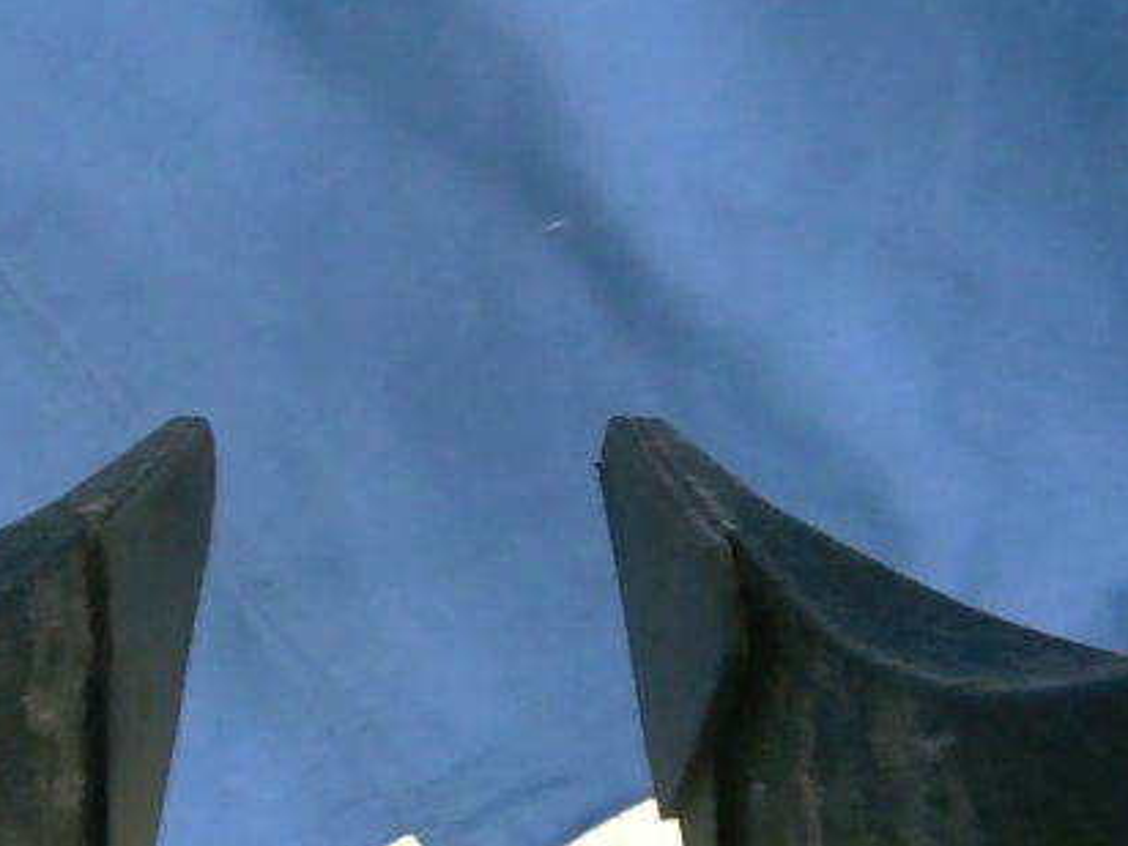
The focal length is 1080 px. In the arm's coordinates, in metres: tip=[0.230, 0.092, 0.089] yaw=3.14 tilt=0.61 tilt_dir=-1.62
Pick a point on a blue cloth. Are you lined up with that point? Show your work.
Blue cloth: pixel (409, 64)
Where the gripper would land if lowered straight down: (408, 294)
Offset right in the image ≈ 0.001 m
Offset up in the image ≈ 0.046 m
Image right, in the arm's axes = (cos(yaw), sin(yaw)) = (cos(3.14), sin(3.14)) = (-1.000, 0.002)
Image up, in the arm's axes = (-sin(yaw), cos(yaw)) = (-0.002, -1.000)
Move = offset right × image right + offset up × image up = 0.001 × (-1.000, 0.002) + 0.046 × (-0.002, -1.000) = (-0.001, -0.046) m
Target = tip + move = (0.230, 0.092) + (-0.001, -0.046) = (0.229, 0.046) m
Distance to move = √((-0.001)² + (-0.046)²) = 0.046 m
Lined up (within 0.02 m)? 0.046 ≥ 0.02, so no
